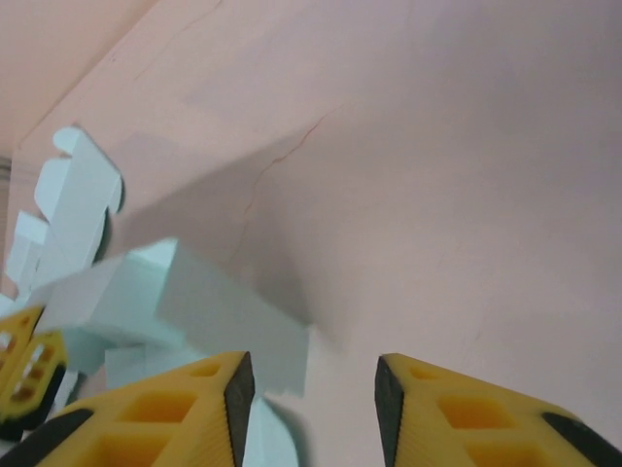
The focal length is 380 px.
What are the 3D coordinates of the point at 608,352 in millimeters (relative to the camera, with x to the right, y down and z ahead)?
(110, 44, 139)

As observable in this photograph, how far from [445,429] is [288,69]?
0.822 feet

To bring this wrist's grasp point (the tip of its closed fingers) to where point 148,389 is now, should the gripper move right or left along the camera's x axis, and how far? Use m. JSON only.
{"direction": "left", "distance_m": 0.031}

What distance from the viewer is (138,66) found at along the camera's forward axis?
40.6 centimetres

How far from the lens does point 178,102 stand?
13.66 inches

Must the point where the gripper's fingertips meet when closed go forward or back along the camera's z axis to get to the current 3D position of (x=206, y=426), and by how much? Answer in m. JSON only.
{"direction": "back", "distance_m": 0.034}

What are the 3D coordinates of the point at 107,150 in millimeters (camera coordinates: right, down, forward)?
(-231, -95, 434)

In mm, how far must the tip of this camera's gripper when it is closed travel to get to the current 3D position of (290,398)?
151

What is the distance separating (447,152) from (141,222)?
0.963ft

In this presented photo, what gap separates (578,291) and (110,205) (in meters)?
0.417

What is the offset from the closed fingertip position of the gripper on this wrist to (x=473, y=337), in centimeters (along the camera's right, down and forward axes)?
(7.2, 1.2, 7.5)

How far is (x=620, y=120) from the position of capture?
0.145 metres

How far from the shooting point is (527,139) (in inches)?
6.45

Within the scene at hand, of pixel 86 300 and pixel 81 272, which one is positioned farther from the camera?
pixel 81 272

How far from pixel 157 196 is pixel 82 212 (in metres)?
0.168

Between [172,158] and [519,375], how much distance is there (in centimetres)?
30.8

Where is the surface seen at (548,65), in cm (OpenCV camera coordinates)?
(10.2, -7.2, 16.2)

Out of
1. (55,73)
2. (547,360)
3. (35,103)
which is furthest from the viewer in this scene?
(35,103)

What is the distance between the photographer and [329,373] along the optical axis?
0.214 m

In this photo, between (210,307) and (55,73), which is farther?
(55,73)

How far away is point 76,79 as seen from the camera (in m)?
0.518

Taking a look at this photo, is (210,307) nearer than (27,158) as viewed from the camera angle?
Yes

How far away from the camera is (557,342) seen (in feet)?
0.490

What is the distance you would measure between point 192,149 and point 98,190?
7.05 inches

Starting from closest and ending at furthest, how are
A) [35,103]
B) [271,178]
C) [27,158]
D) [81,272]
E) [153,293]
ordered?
[153,293] < [81,272] < [271,178] < [35,103] < [27,158]

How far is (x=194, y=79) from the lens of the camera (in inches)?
13.12

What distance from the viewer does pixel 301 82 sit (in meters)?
0.252
